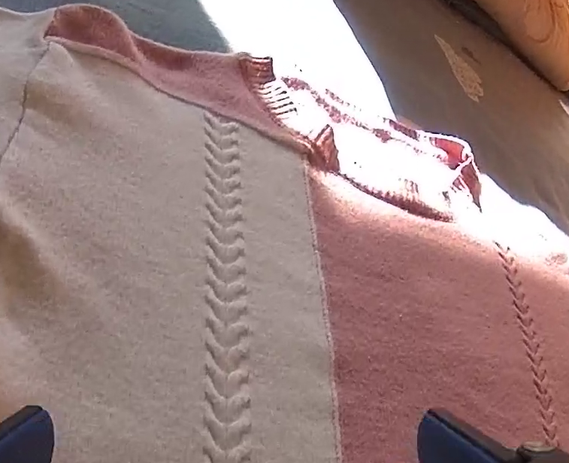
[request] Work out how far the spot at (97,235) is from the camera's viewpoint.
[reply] ~22.3 centimeters
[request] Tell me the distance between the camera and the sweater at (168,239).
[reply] ~24.5 centimeters
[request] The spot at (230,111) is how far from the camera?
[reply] ~33.1 centimeters
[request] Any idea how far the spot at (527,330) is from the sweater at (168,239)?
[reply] ~26.7 centimeters
